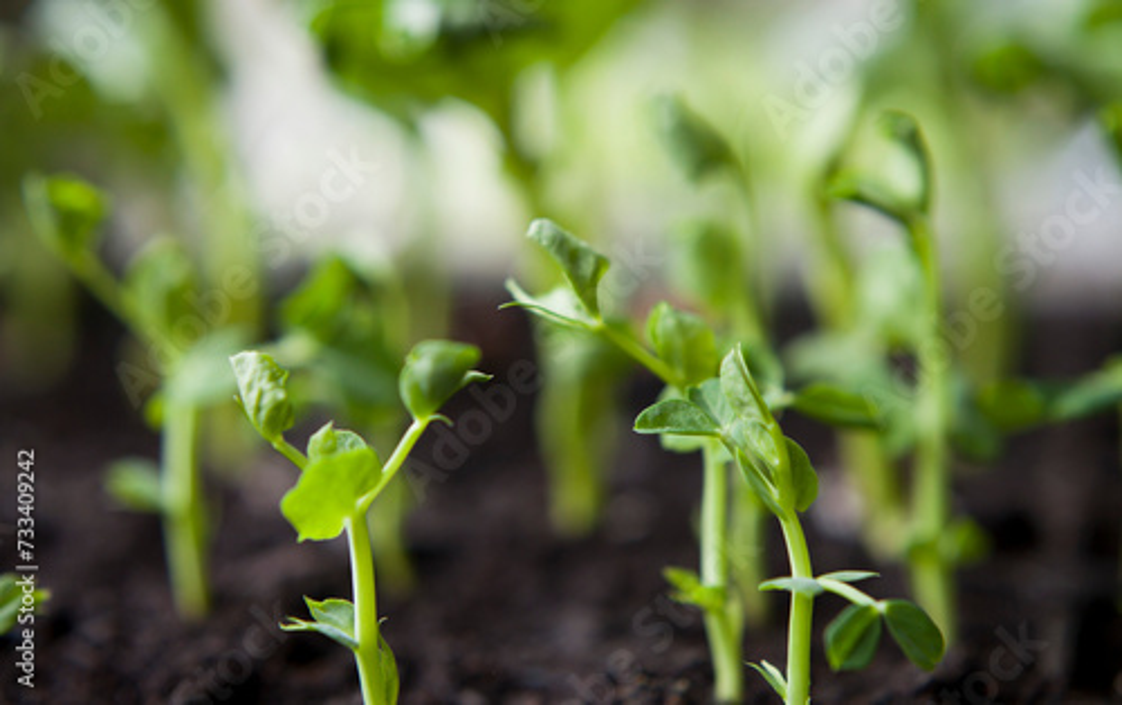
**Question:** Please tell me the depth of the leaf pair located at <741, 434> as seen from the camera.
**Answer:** 16.5 centimeters

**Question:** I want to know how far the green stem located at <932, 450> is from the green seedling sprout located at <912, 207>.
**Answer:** 4.0 centimeters

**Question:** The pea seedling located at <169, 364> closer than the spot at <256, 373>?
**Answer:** No

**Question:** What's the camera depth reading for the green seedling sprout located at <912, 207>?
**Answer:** 19.0 centimeters

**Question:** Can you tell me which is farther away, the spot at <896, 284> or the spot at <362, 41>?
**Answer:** The spot at <362, 41>

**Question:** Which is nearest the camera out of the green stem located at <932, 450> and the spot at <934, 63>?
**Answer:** The green stem located at <932, 450>

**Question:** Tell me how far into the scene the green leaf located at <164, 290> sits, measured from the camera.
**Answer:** 21.0 centimeters

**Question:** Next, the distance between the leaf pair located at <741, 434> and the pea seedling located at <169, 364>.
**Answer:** 10.1 centimeters

